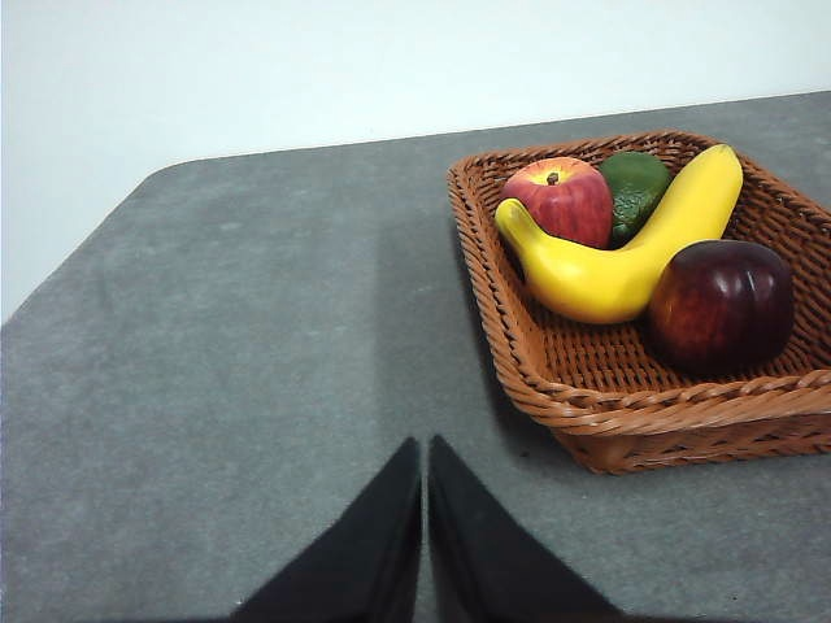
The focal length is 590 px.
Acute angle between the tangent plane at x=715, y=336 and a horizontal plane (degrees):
85
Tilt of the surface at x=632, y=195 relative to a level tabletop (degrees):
42
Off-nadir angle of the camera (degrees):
57
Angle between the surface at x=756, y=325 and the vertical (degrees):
10
